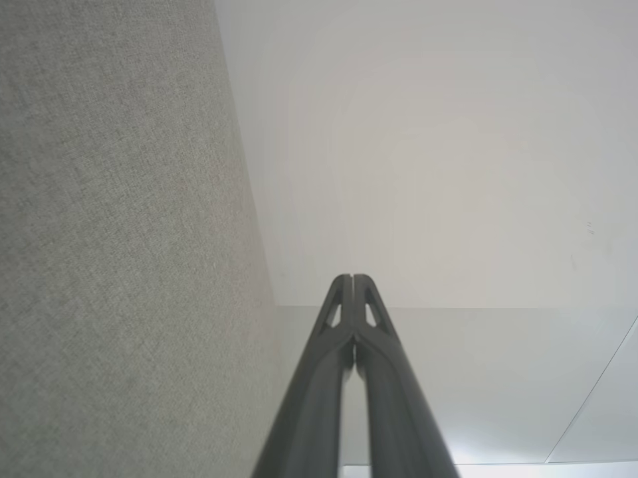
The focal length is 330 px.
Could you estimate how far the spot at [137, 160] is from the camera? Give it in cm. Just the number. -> 20.2
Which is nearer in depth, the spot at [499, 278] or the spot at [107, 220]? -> spot at [107, 220]
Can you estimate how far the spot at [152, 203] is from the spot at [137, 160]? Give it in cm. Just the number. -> 2.7
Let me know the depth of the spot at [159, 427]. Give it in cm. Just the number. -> 22.3
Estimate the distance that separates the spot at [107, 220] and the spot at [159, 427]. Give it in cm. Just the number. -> 13.9
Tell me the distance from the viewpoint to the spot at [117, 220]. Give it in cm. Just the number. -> 18.5
